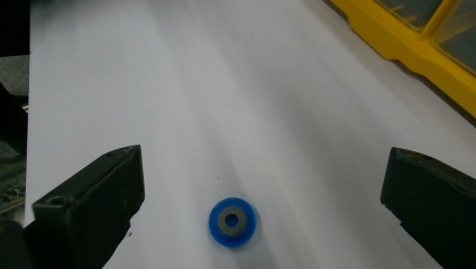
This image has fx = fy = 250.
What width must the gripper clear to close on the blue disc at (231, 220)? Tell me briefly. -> From the image, the width of the blue disc at (231, 220) is estimated at 2.9 centimeters.
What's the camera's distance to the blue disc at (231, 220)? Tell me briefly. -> From where the picture was taken, the blue disc at (231, 220) is about 15.3 centimeters away.
